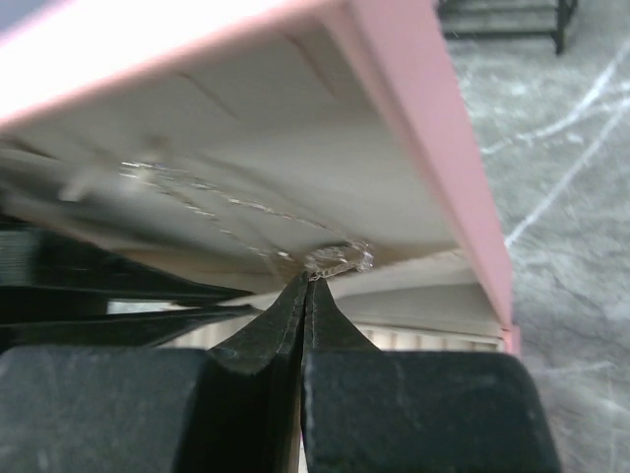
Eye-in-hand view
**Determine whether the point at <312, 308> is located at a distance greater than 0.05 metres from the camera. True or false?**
true

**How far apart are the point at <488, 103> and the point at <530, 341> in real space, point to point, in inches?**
6.3 inches

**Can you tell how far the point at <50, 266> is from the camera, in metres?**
0.135 metres

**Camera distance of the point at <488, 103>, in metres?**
0.270 metres

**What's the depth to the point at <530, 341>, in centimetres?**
23.2 centimetres

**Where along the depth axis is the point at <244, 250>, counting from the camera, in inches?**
7.1 inches

